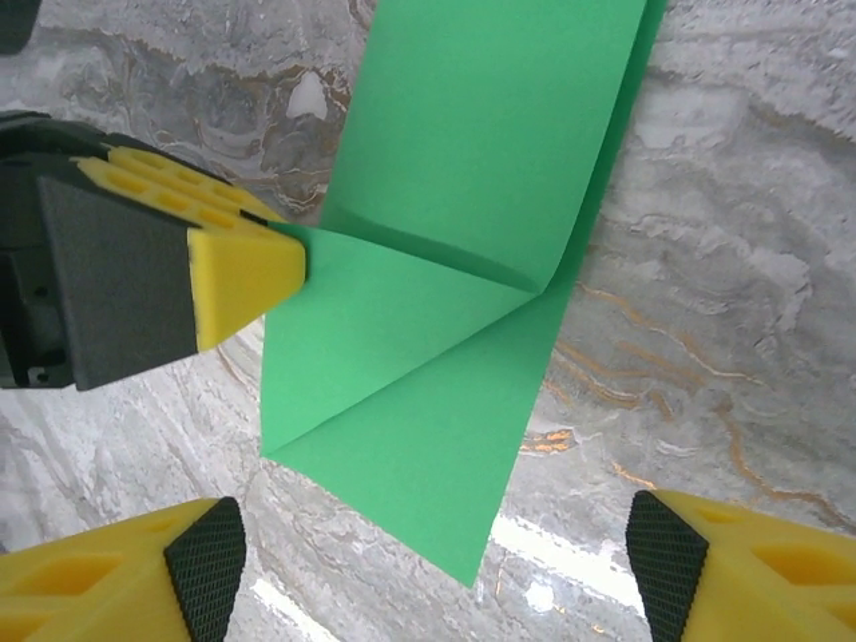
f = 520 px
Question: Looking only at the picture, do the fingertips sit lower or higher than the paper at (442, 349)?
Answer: The fingertips are lower in the picture.

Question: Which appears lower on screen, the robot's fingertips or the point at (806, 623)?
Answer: In the image, the point at (806, 623) appears lower than the robot's fingertips.

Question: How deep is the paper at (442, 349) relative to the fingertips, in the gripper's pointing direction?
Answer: About 6.6 cm, forward only.

